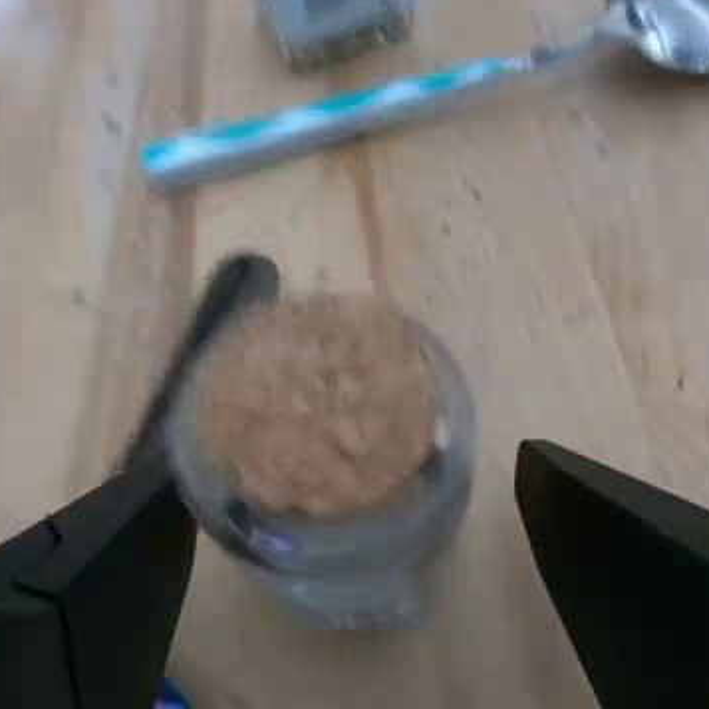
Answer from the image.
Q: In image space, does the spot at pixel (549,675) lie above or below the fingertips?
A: below
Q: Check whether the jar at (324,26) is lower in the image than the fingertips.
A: no
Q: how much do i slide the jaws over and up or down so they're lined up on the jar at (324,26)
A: 2 millimeters to the left; 79 millimeters up
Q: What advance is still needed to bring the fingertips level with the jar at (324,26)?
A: around 108 millimeters
